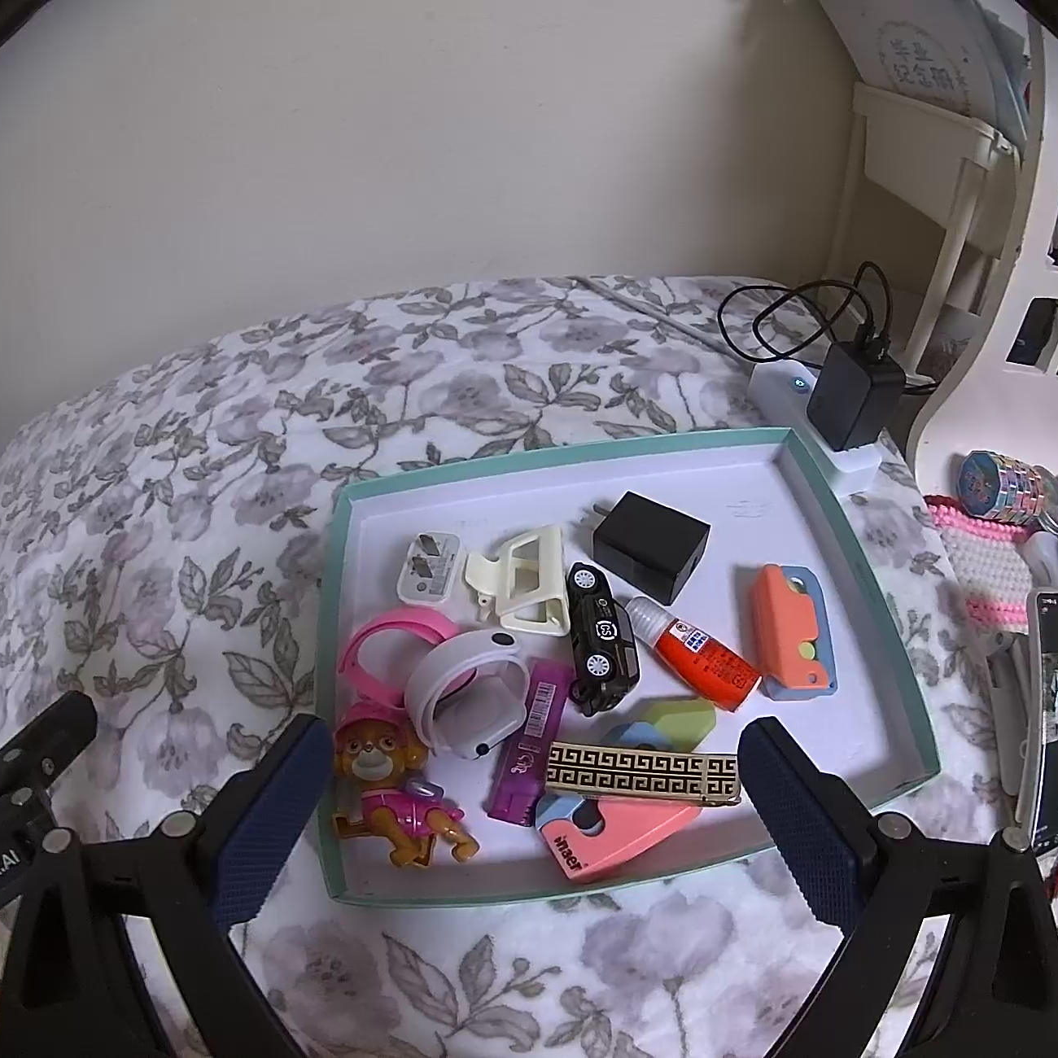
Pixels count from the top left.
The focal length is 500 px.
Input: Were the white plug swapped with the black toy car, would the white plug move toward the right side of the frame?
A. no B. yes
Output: B
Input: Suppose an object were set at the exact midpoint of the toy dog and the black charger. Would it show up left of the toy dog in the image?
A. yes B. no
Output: B
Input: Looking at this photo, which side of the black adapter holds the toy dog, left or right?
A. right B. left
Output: B
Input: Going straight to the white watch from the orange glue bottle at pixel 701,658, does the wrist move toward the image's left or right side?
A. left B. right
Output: A
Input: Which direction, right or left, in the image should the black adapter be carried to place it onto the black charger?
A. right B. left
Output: B
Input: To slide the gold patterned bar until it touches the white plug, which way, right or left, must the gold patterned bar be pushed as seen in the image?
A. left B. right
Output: A
